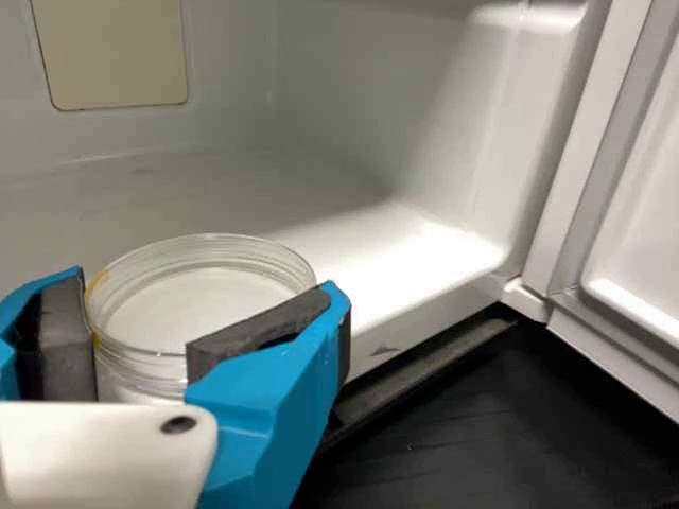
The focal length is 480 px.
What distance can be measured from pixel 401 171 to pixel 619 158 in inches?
4.81

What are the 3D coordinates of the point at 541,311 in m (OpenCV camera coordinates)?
(0.109, 0.032, 0.253)

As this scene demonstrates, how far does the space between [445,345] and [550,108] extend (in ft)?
0.411

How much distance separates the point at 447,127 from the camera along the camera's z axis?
0.867 ft

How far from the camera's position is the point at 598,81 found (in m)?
0.208

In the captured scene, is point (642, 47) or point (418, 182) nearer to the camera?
point (642, 47)

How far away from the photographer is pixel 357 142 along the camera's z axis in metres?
0.330

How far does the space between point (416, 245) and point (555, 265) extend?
2.75 inches

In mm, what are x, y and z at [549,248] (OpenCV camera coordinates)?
(108, -1, 243)

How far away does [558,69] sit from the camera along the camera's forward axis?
0.215 m

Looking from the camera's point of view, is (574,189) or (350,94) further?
(350,94)

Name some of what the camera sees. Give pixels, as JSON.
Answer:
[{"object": "dish", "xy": [179, 309]}]

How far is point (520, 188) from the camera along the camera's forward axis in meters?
0.239

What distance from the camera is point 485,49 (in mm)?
238

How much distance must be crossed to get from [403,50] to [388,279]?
0.461 ft

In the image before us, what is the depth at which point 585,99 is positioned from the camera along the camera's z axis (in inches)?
8.42

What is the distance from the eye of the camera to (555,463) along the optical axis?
0.727 feet
